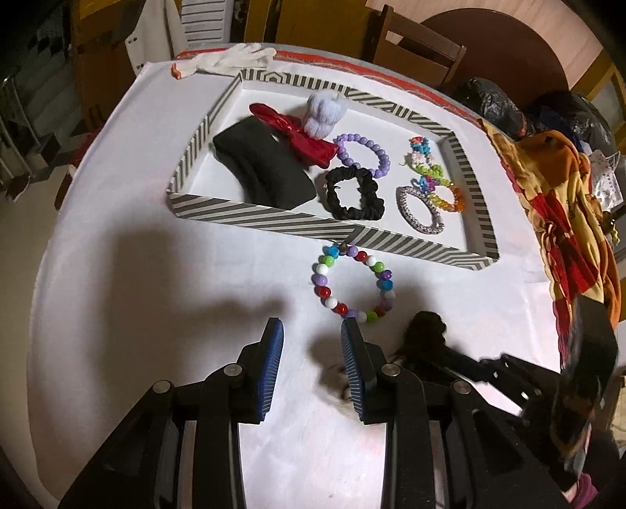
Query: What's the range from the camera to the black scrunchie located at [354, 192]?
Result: 9.1 inches
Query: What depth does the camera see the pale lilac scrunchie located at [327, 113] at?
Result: 7.9 inches
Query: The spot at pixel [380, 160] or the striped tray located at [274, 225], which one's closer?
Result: The striped tray located at [274, 225]
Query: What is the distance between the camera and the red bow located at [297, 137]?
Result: 7.3 inches
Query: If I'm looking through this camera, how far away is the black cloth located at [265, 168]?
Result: 7.1 inches
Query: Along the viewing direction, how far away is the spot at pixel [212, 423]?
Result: 2.0 inches
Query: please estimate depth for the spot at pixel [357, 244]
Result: 8.0 inches
